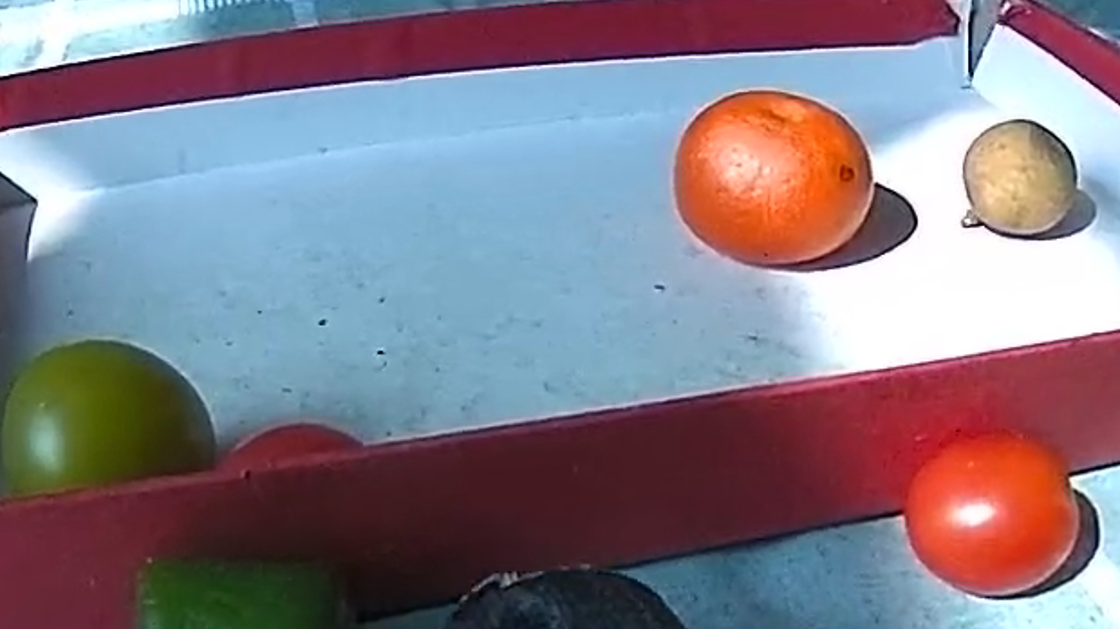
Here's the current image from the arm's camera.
Query: How wide do my fingers need to spread to hold the red tomato at (x=989, y=510)?
Result: about 2.8 cm
Query: Measure how far the small tan fruit at (x=1017, y=176) and the red tomato at (x=989, y=510) are from each other.
Result: about 13.2 cm
